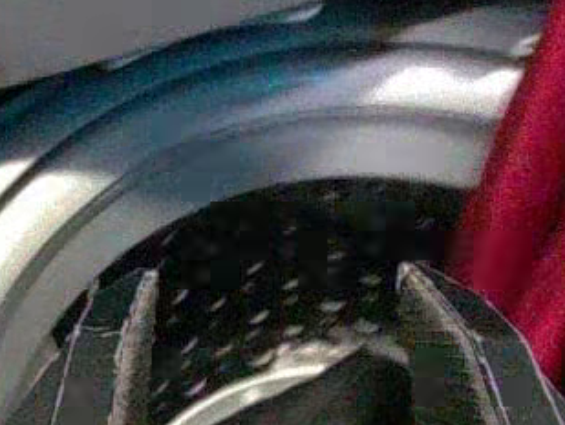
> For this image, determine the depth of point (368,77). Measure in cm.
about 40.2 cm
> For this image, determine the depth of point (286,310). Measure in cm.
about 56.9 cm
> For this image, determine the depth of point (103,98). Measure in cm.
about 35.1 cm
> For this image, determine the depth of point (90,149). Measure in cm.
about 35.5 cm
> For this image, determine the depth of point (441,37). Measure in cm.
about 39.2 cm
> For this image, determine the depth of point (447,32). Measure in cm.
about 39.1 cm
